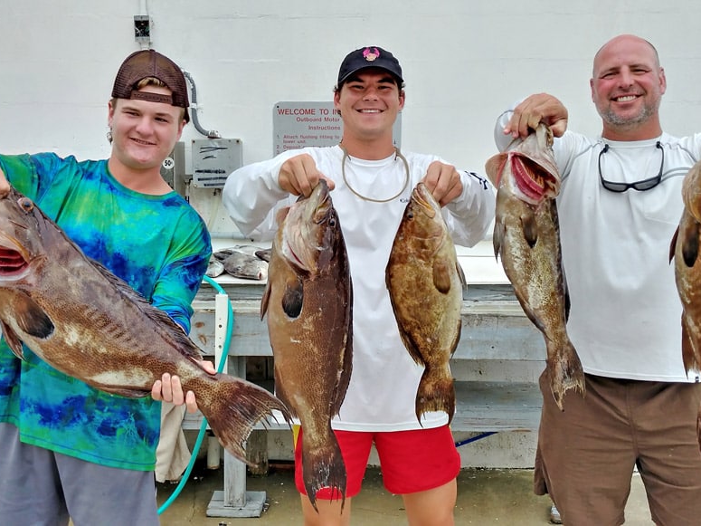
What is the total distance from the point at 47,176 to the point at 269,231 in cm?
100

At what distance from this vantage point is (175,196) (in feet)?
8.50

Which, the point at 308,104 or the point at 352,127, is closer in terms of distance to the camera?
the point at 352,127

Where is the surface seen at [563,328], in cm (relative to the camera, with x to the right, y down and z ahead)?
(79, 24, 246)

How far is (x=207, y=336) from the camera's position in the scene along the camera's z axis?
423cm

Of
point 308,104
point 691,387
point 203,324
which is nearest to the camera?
point 691,387

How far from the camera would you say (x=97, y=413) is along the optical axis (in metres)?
2.43

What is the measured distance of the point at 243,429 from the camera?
2.21m

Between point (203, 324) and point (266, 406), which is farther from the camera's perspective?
point (203, 324)

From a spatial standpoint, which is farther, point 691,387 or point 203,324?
point 203,324

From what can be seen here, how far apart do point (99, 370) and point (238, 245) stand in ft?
10.2

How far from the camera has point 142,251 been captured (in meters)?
2.43

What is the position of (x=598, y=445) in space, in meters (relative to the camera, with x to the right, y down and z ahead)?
(1.07, 0.79, 2.87)

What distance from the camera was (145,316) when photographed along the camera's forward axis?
222cm

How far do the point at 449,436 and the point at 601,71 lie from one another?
68.7 inches

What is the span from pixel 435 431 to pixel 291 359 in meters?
0.95

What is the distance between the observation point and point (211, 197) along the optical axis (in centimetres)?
540

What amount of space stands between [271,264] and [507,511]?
338cm

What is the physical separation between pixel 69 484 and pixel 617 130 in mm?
2618

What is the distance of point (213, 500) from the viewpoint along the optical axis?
4727 millimetres

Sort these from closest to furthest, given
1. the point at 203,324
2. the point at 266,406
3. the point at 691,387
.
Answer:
the point at 266,406
the point at 691,387
the point at 203,324

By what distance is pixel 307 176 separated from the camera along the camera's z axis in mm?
2356

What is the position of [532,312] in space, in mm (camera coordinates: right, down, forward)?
(673, 184, 2455)
